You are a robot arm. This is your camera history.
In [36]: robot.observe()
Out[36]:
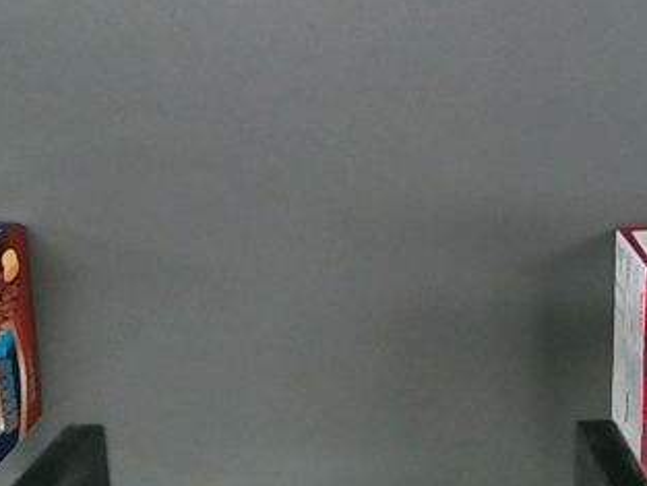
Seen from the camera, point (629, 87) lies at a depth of 20.9 inches.
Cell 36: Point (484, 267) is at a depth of 22.7 inches.
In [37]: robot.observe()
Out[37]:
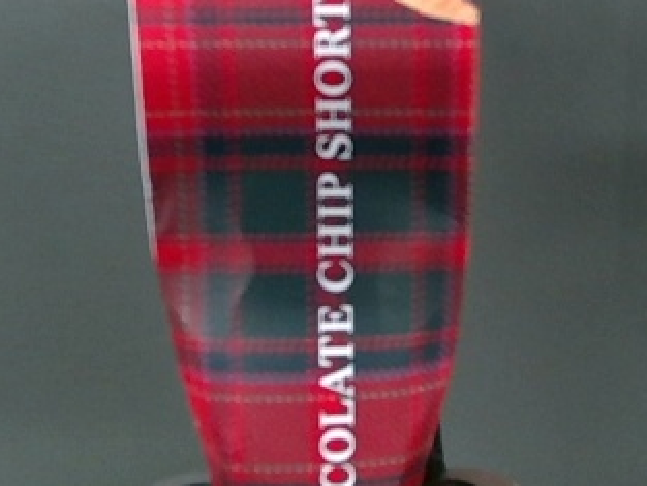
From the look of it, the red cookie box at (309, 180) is 3.7 inches from the camera.
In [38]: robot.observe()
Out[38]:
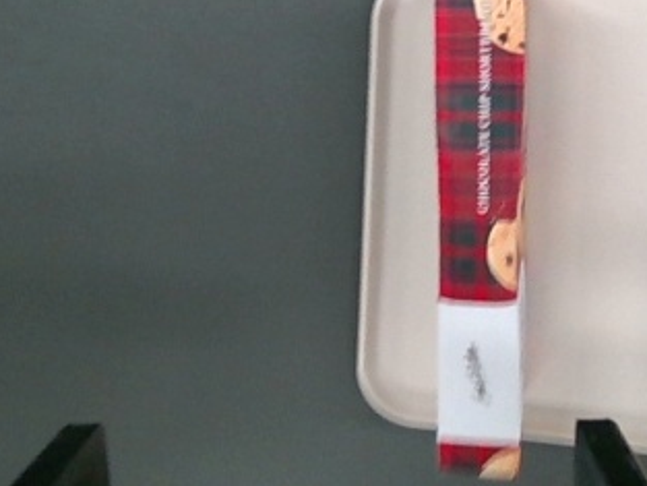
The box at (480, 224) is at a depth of 14.2 inches.
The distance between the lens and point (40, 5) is 17.1 inches.
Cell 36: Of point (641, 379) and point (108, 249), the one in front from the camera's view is point (641, 379).
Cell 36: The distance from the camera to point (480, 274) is 22.8 inches.
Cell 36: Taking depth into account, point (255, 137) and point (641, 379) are 12.0 inches apart.
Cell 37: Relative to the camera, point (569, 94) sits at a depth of 11.7 inches.
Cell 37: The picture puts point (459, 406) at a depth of 13.9 inches.
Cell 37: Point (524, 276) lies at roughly 12.9 inches from the camera.
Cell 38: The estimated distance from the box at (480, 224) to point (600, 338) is 4.4 inches.
